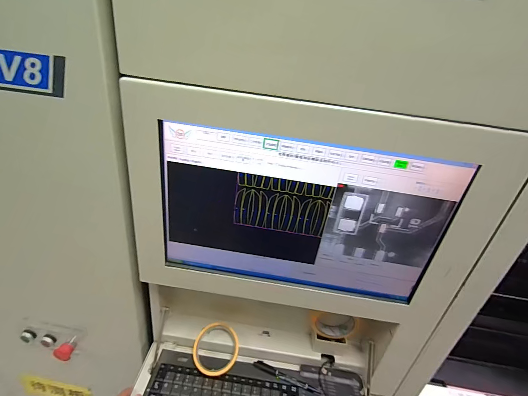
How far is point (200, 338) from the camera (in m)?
0.53
